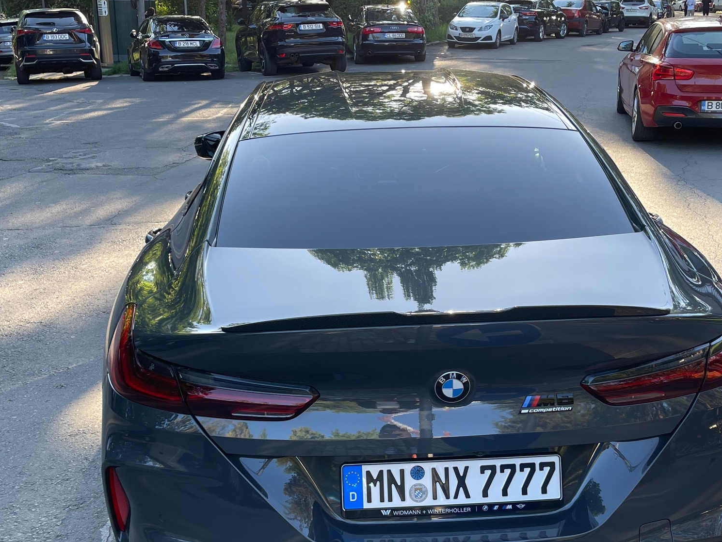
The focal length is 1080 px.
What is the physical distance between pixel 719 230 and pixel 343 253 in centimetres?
619

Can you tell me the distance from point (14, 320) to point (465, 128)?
363 centimetres

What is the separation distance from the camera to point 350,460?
2.64 meters

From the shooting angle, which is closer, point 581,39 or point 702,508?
point 702,508

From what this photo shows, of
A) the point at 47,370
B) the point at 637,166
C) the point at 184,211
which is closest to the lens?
the point at 184,211

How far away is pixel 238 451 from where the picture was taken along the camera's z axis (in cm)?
267

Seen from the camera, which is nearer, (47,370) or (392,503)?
(392,503)

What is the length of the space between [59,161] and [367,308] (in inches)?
426

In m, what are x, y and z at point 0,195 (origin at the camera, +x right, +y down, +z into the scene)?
(-3.56, -0.74, 10.77)

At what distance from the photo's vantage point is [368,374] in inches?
103

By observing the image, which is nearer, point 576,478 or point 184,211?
point 576,478

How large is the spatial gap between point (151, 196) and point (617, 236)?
775 centimetres

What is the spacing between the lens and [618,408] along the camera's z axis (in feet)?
8.79

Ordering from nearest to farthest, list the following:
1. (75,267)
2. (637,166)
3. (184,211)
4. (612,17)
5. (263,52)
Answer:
(184,211) < (75,267) < (637,166) < (263,52) < (612,17)

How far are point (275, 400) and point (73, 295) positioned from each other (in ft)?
15.4

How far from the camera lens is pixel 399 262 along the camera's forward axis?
3.10 m

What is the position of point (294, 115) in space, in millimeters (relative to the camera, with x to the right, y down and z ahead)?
(-257, -601, 4198)

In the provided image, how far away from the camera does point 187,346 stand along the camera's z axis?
2.72m

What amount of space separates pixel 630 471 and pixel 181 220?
194 centimetres

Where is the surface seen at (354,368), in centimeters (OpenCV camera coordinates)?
(-2, 24, 263)

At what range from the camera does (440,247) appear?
322 centimetres

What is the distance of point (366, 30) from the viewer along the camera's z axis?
2853cm

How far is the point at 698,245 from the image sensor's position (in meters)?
8.08
